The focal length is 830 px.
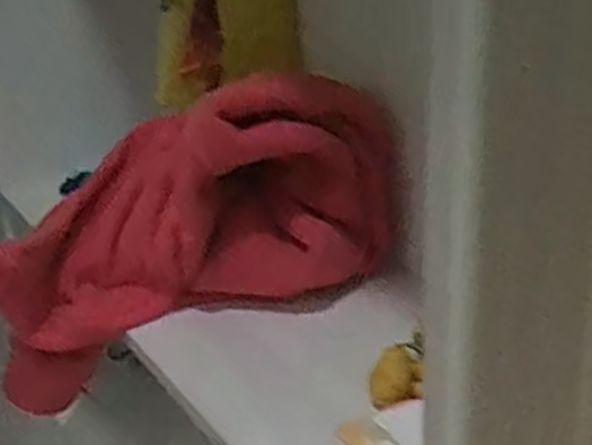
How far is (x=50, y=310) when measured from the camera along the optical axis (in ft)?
2.519

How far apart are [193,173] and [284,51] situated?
0.854 ft

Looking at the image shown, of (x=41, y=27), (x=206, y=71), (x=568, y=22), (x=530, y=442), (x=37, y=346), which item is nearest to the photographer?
(x=568, y=22)

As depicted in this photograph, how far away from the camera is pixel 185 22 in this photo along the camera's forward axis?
0.907 m

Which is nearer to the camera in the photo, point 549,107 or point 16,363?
point 549,107

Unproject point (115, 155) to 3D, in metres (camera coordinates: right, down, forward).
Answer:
(-0.172, -0.064, 0.786)

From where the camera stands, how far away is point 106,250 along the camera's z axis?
2.540ft

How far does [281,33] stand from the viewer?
926mm

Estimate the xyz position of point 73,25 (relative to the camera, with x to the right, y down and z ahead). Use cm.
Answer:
(-32.9, -29.1, 121.6)

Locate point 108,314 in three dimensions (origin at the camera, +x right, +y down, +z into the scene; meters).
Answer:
(-0.180, 0.088, 0.789)

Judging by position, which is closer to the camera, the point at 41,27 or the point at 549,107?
the point at 549,107

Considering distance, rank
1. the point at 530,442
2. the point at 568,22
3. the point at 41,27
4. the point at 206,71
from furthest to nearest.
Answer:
the point at 41,27, the point at 206,71, the point at 530,442, the point at 568,22

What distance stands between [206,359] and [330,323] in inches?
4.99

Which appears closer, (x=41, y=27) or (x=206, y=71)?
(x=206, y=71)

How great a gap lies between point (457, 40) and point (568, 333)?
11.6cm

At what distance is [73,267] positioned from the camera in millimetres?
764

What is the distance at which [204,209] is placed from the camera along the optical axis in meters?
0.753

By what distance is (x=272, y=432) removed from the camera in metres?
0.785

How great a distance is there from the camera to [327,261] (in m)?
0.806

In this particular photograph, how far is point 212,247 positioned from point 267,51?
271 millimetres

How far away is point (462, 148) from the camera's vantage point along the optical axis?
0.324 meters

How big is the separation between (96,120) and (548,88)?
3.759 feet

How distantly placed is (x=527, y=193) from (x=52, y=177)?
1134mm
